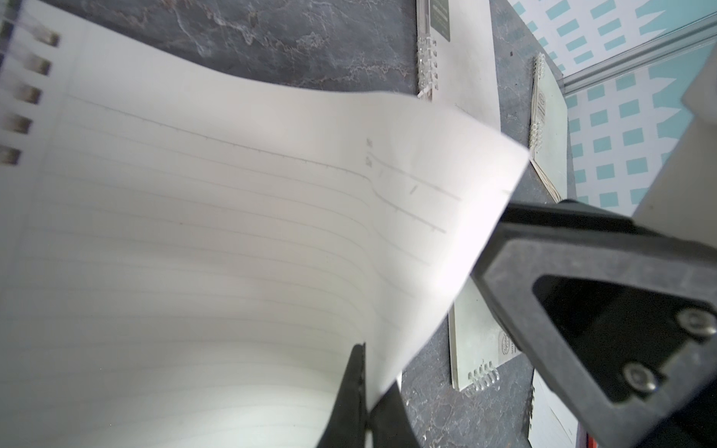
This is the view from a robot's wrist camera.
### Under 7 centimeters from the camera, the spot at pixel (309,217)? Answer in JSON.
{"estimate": false}

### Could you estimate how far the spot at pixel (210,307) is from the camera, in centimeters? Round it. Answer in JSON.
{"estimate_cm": 11}

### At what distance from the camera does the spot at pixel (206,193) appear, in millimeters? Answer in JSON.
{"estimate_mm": 114}

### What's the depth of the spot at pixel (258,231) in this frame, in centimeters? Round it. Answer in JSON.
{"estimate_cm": 12}

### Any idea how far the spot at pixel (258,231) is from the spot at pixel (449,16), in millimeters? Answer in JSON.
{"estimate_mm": 261}

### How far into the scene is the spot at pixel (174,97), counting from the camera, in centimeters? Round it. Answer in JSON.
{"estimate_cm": 11}

